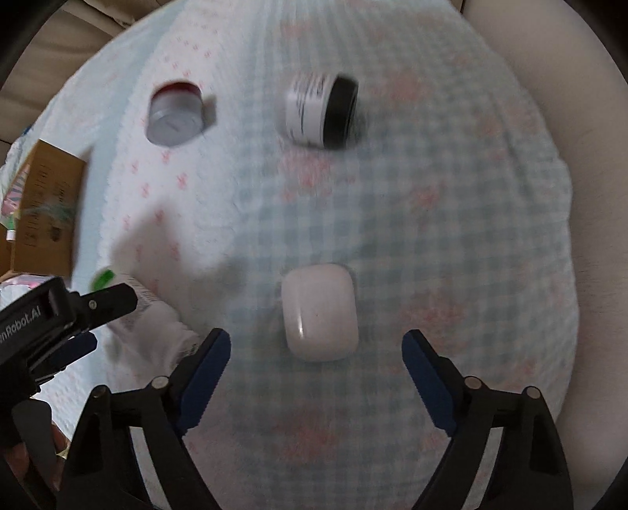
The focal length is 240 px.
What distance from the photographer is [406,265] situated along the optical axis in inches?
5.56

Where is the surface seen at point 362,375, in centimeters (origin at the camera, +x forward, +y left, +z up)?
(13.8, -3.1, -6.8)

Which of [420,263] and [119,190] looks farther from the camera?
[119,190]

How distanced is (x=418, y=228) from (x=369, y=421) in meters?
0.130

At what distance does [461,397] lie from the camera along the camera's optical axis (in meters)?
0.060

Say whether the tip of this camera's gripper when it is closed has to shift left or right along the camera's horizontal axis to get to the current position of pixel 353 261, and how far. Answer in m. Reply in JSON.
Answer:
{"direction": "right", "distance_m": 0.024}

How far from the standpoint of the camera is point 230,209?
0.159 metres

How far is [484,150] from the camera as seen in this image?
0.140 metres

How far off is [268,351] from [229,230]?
0.086 m

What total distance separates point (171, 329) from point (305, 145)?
0.156 m

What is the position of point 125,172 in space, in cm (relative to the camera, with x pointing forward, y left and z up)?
(17.9, 19.7, 10.0)

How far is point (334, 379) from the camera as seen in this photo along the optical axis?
14.0 cm

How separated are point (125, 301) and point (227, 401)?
0.101m

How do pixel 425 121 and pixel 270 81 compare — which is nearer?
pixel 425 121

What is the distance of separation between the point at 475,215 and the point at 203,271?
0.197 m

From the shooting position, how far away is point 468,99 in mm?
143

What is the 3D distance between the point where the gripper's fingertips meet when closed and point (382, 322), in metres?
0.043

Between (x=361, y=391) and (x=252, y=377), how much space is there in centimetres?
7.3

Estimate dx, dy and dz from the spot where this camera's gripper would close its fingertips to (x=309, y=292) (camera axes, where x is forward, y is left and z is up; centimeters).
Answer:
(0.8, 0.3, 2.2)

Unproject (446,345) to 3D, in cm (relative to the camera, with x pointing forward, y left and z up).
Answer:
(13.2, -8.6, -5.0)

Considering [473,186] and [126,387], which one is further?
[126,387]

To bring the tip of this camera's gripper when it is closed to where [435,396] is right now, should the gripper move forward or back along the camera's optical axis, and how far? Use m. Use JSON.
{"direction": "back", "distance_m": 0.060}

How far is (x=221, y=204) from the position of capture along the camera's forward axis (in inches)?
6.31

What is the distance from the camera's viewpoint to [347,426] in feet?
0.439

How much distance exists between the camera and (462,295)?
0.134 metres
